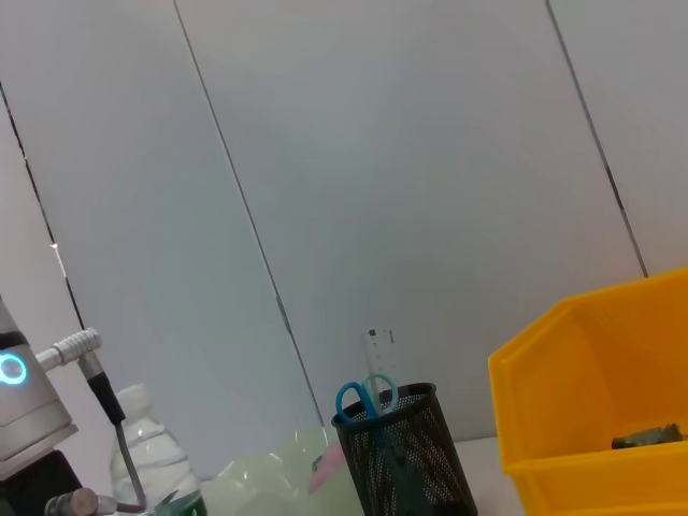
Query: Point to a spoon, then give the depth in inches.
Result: Not in view
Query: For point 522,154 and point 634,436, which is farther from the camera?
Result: Point 522,154
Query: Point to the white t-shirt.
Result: White t-shirt not visible
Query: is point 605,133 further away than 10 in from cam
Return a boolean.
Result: True
